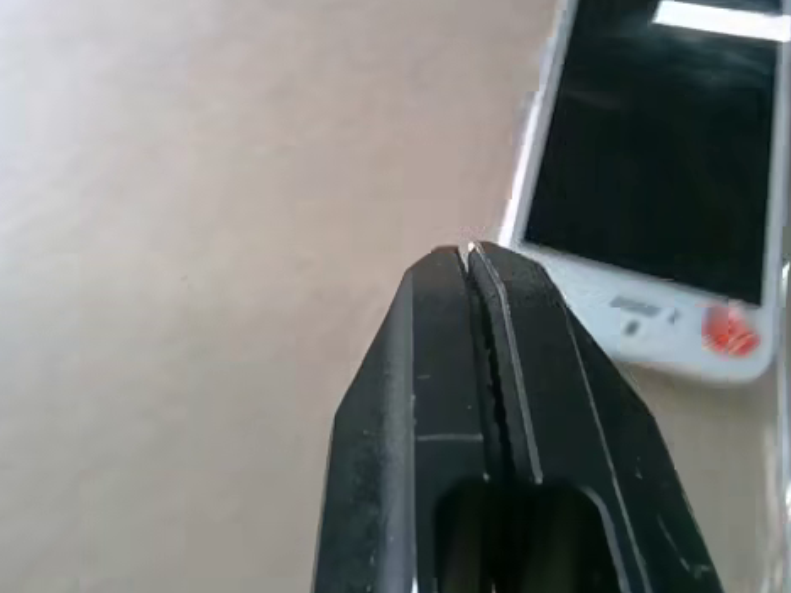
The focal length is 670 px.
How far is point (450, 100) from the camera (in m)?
0.176
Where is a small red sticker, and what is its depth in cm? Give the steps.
Location: (729, 331)
Endpoints: (703, 324), (759, 338)
Apparent size = sqrt((759 - 703)**2 + (338 - 324)**2) = 58 px
Real size ~ 1.2 cm
Depth = focal length * real size / apparent size = 670 * 1.2 / 58 = 13.9 cm
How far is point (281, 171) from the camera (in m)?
0.164
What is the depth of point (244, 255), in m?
0.152
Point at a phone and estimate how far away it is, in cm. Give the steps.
Location: (695, 36)
Endpoints: (532, 113), (786, 170)
Apparent size = sqrt((786 - 532)**2 + (170 - 113)**2) = 260 px
Real size ~ 6.0 cm
Depth = focal length * real size / apparent size = 670 * 6.0 / 260 = 15.5 cm
